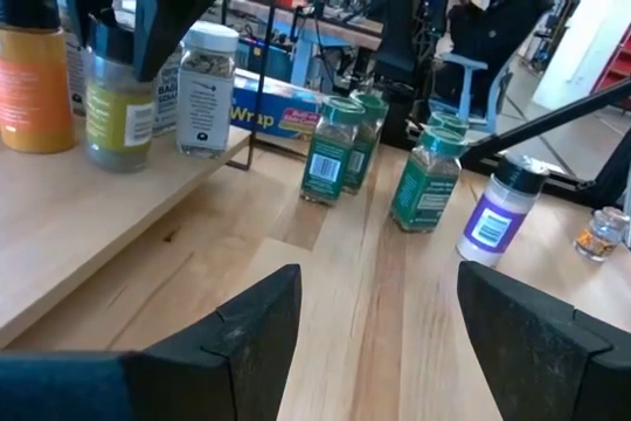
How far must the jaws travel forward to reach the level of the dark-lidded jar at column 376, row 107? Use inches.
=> 12.7 inches
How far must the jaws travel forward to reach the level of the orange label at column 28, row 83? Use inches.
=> 6.9 inches
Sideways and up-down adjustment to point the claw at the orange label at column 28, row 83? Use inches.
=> left by 8.9 inches, then up by 2.0 inches
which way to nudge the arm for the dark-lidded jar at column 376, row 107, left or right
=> right
